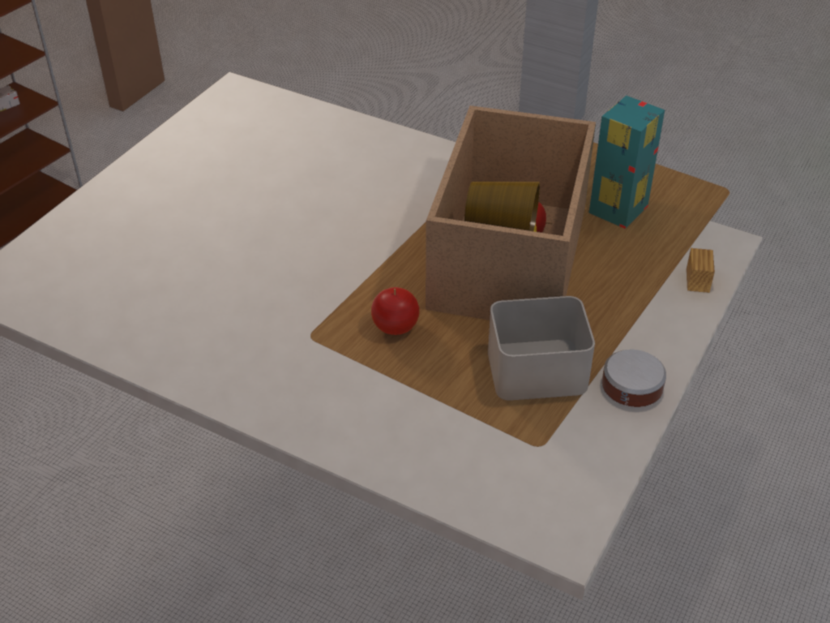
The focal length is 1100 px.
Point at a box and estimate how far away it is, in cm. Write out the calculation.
Position in the image: (626, 161)
Opposite edges: (613, 223), (635, 99)
Size in the image = sqrt((635 - 613)**2 + (223 - 99)**2) = 126 px
True size ~ 20.2 cm
Depth = focal length * true size / size in the image = 1100 * 20.2 / 126 = 176.3 cm
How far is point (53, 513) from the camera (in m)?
2.34
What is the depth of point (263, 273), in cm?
170.9
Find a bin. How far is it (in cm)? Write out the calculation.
Position in the image: (537, 336)
Opposite edges: (488, 351), (594, 344)
Size in the image = sqrt((594 - 488)**2 + (351 - 344)**2) = 106 px
True size ~ 14.6 cm
Depth = focal length * true size / size in the image = 1100 * 14.6 / 106 = 151.5 cm
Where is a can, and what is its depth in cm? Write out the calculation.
Position in the image: (634, 378)
Opposite edges: (603, 371), (664, 385)
Size in the image = sqrt((664 - 603)**2 + (385 - 371)**2) = 63 px
True size ~ 8.3 cm
Depth = focal length * true size / size in the image = 1100 * 8.3 / 63 = 144.9 cm
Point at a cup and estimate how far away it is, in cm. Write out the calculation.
Position in the image: (503, 204)
Opposite edges: (467, 196), (537, 206)
Size in the image = sqrt((537 - 467)**2 + (206 - 196)**2) = 71 px
True size ~ 10.3 cm
Depth = focal length * true size / size in the image = 1100 * 10.3 / 71 = 159.6 cm
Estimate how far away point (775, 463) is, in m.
2.43
